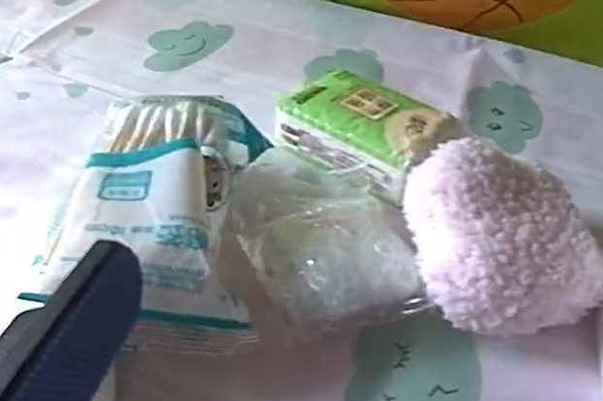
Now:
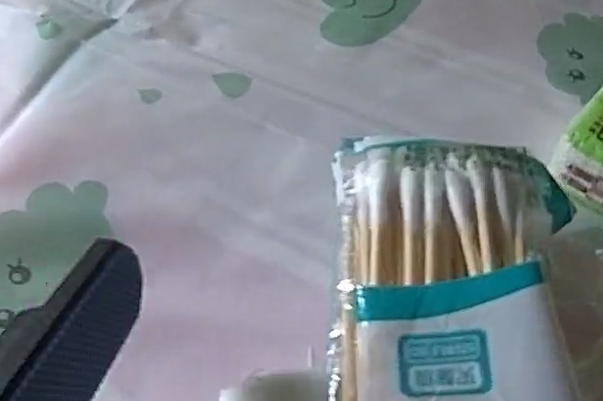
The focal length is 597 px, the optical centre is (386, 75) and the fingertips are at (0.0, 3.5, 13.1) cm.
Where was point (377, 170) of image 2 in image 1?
[130, 107]
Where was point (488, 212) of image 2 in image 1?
[186, 126]
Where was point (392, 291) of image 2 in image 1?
[110, 154]
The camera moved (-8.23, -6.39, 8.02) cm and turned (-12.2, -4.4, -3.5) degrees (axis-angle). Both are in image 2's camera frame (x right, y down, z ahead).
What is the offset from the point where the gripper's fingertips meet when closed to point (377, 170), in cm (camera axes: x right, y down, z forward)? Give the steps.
Same point in image 1: (130, 107)
Lens distortion: large, but it mostly cancels out here
Without the rotation = (130, 107) rotated by (12.2, 4.4, 3.5) degrees = (182, -34)
Parallax in y = -34 - 170 = -204 px
Pixels from centre = -34 - 75 = -109 px
Depth = (focal length * move down - pixels from centre * move ahead) / parallax = (597 * (-6.39) - (-109) * 8.02) / (-204) = (-3814.83 - (-874.18)) / (-204) = -2940.65 / (-204) = 14.4 cm
Right of the camera = (x - centre x) * depth / focal length = (377 - 386) * 14.4 / 597 = -0.2 cm
Down from the camera = (y - centre y) * depth / focal length = (170 - 75) * 14.4 / 597 = 2.3 cm
Offset = (right, down, depth) - fingertips = (-0.2, 2.3, 14.4) - (0.0, 3.5, 13.1) = (-0.2, -1.2, 1.3) cm
Is that point where the fingertips would close? no
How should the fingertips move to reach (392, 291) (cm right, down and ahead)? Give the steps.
Same point in image 1: (110, 154)
Lens distortion: large, but it mostly cancels out here
Without the rotation = (110, 154) rotated by (12.2, 4.4, 3.5) degrees = (164, 11)
Parallax in y = 11 - 291 = -280 px
Pixels from centre = 11 - 75 = -64 px
Depth = (focal length * move down - pixels from centre * move ahead) / parallax = (597 * (-6.39) - (-64) * 8.02) / (-280) = (-3814.83 - (-513.28)) / (-280) = -3301.55 / (-280) = 11.8 cm
Right of the camera: about 0.1 cm
Down from the camera: about 4.5 cm
Offset = (right, down, depth) - fingertips = (0.1, 4.5, 11.8) - (0.0, 3.5, 13.1) = (0.1, 1.0, -1.3) cm
Is that point where the fingertips would close? yes
